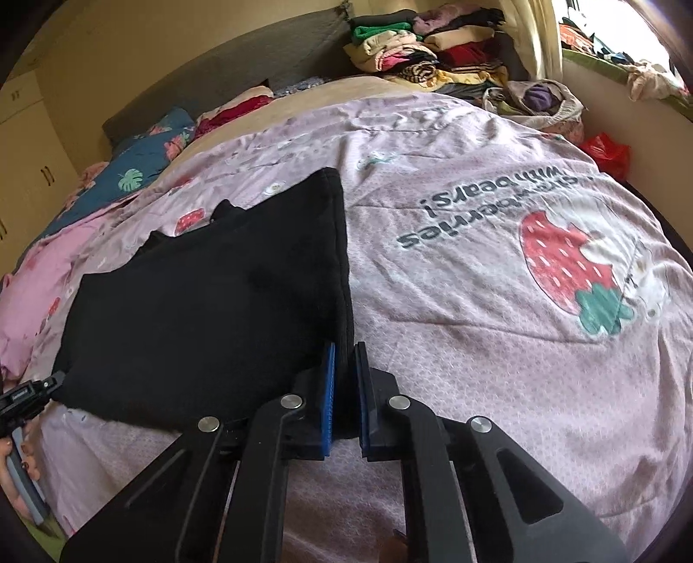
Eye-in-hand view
Depth estimate for the spot at 410,202, please. Use centimeters.
22.4
Depth to the spot at 324,176, please. Use centimeters.
22.3
distance from camera to the spot at 341,65? Use centimeters.
135.5
In this image, which is closer: the spot at 390,229 or the spot at 301,135?
spot at 390,229
Looking at this photo, what's the depth of the spot at 480,396? Use centimeters.
10.5
